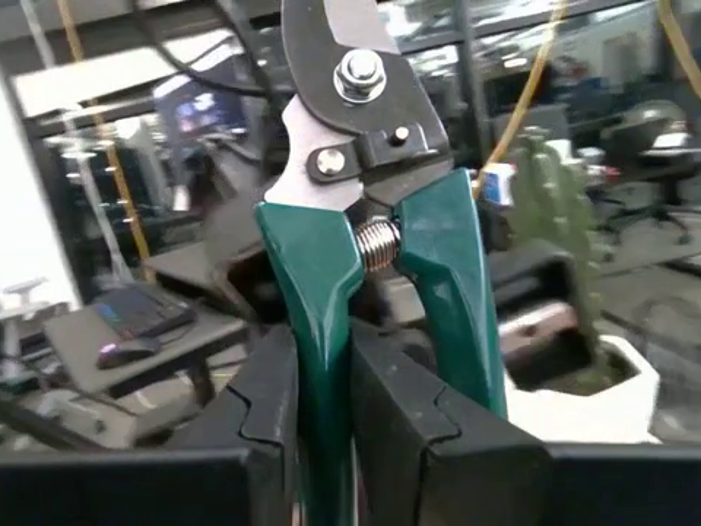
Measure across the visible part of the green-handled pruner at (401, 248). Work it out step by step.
Real size ≈ 4.5 cm
Opposite edges: (275, 269), (480, 235)
Size in the image = √((480 - 275)² + (269 - 235)²) = 208 px
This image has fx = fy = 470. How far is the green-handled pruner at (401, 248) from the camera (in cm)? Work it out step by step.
Depth = focal length × real size / size in the image = 470 × 4.5 / 208 = 10.2 cm
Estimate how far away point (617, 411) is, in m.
0.419
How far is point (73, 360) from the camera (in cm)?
100.8
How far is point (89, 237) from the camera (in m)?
3.491
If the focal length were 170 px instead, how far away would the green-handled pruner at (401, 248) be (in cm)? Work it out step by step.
Depth = focal length × real size / size in the image = 170 × 4.5 / 208 = 3.7 cm
